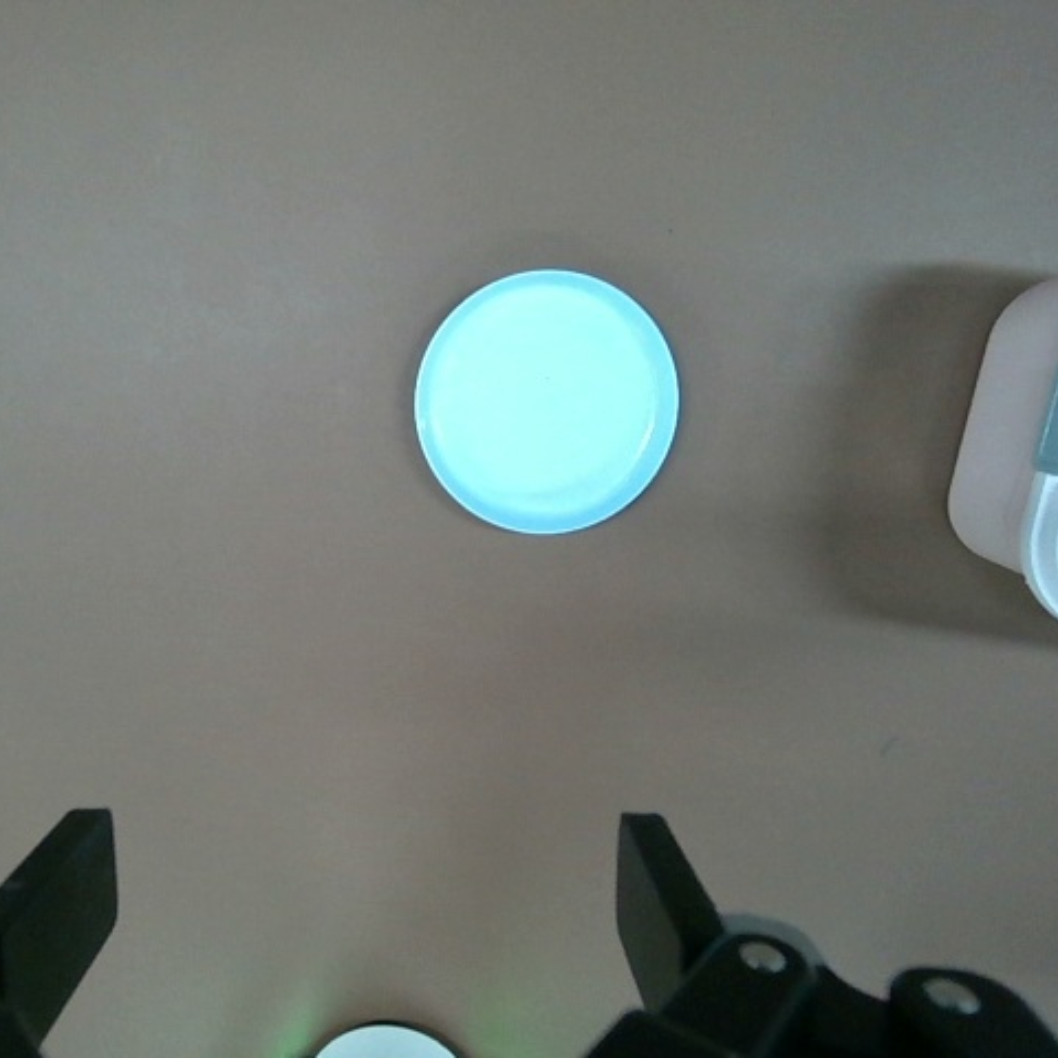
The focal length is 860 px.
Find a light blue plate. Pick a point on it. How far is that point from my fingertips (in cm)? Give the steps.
Where the fingertips would meet: at (365, 861), depth ≈ 16.4 cm
Light blue plate: at (547, 380), depth ≈ 61.5 cm
Forward = object depth - fingertip depth = 61.5 - 16.4 = 45.1 cm
Right of the fingertips ≈ 10.3 cm
Down from the fingertips ≈ -17.6 cm
Total distance = √(forward² + right² + down²) = √(45.1² + 10.3² + (-17.6)²) = 49.5 cm
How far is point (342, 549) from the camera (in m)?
0.649
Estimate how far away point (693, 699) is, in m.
0.654
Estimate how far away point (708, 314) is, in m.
0.604
